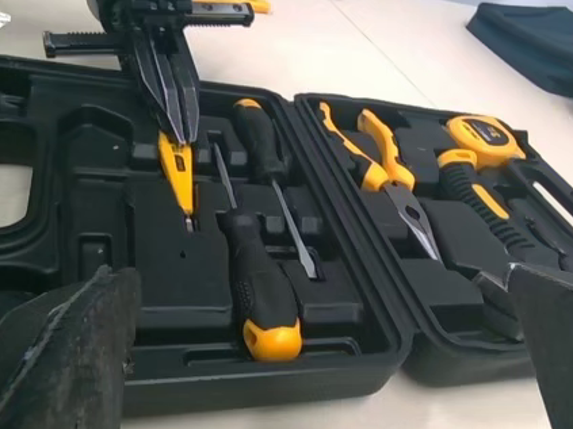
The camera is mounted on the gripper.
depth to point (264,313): 220 millimetres
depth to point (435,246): 292 millimetres
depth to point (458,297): 260 millimetres
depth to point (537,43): 689 millimetres
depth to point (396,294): 246 millimetres
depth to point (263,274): 235 millimetres
